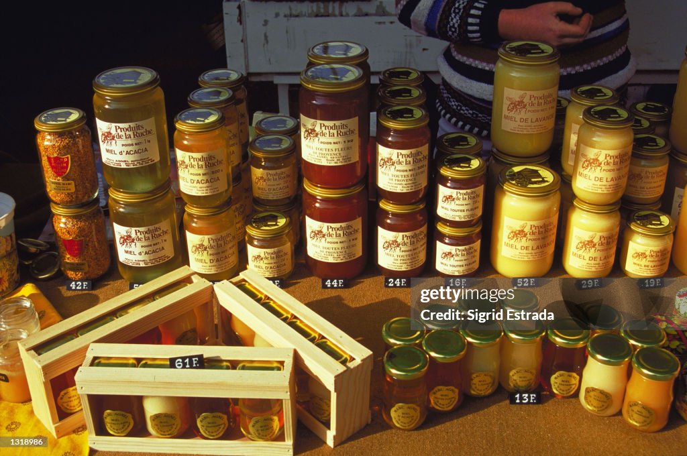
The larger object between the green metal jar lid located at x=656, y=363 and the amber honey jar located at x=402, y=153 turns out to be the amber honey jar.
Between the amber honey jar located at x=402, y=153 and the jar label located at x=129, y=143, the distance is 0.3 m.
